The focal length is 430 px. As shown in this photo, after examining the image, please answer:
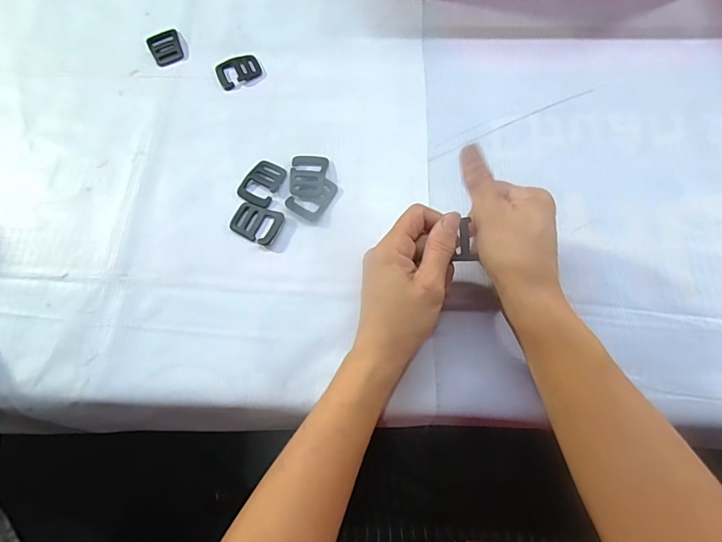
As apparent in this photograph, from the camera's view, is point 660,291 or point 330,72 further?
point 330,72

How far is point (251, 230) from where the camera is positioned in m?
0.373

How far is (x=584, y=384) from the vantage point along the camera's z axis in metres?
0.270

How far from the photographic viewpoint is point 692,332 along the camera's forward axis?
0.329 meters

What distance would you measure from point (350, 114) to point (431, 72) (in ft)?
0.303

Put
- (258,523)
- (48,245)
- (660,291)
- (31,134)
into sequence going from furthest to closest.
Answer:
1. (31,134)
2. (48,245)
3. (660,291)
4. (258,523)

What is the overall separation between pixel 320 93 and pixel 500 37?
0.192 metres

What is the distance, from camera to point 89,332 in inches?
13.89

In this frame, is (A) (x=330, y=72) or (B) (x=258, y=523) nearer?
(B) (x=258, y=523)

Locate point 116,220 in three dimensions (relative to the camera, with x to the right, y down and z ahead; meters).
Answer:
(-0.220, -0.045, 0.387)

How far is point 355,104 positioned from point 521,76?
164 mm

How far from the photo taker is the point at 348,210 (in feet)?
1.239

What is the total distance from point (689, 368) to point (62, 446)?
60.8 cm

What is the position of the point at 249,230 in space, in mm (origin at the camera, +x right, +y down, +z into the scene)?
(-97, -35, 373)

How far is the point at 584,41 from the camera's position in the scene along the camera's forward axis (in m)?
0.429

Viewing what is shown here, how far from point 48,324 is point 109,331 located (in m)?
0.051

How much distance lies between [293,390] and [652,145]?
379 millimetres

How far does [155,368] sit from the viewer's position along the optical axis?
34.1 cm

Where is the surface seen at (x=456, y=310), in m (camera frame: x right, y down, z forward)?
(0.077, 0.032, 0.344)

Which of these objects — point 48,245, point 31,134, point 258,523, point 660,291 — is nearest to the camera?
point 258,523

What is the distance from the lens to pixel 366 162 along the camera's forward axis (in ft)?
1.288

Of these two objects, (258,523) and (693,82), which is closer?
(258,523)

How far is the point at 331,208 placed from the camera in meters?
0.378
